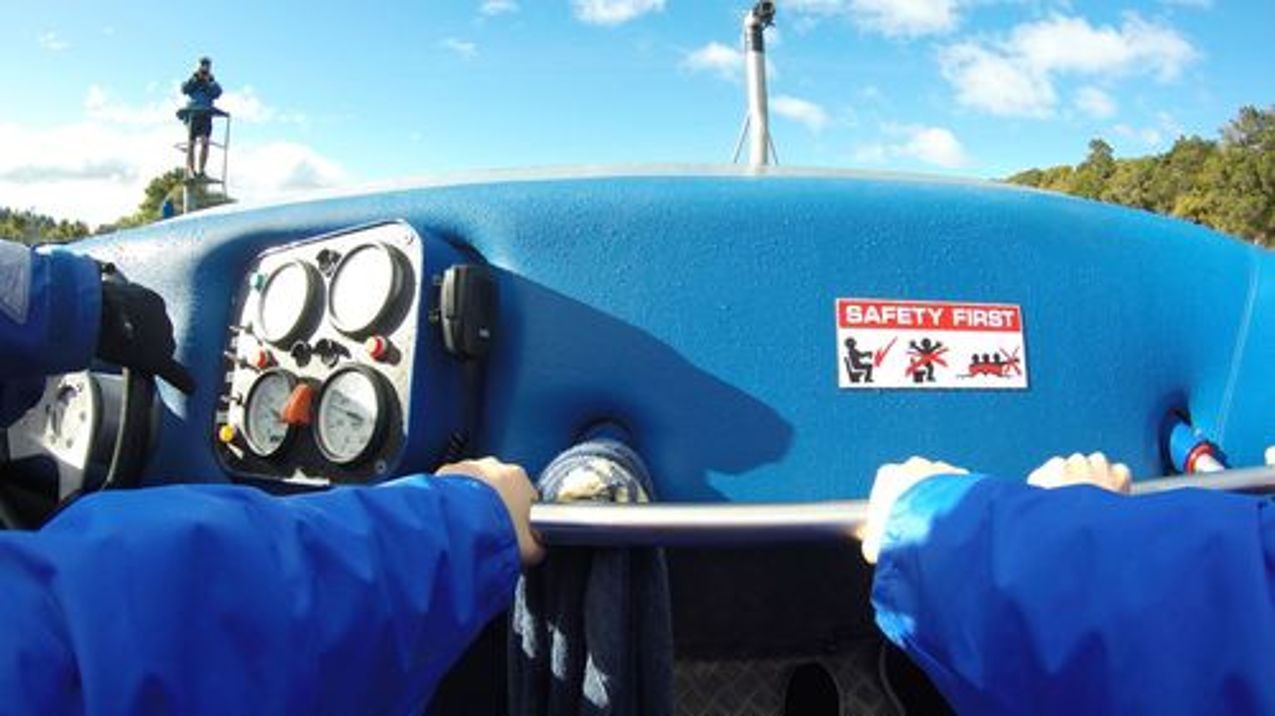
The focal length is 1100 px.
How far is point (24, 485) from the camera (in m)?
1.272
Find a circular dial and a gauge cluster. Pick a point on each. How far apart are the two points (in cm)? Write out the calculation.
Circular dial: pixel (353, 414), depth ≈ 108.1 cm
Gauge cluster: pixel (325, 358), depth ≈ 111.9 cm
Gap across the image ≈ 6.7 cm
Depth gap = 111.9 − 108.1 = 3.8 cm
Total distance = √(gap across the image² + depth gap²) = √(6.7² + 3.8²) = 7.7 cm
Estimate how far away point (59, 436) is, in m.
1.231
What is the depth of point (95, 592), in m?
0.583
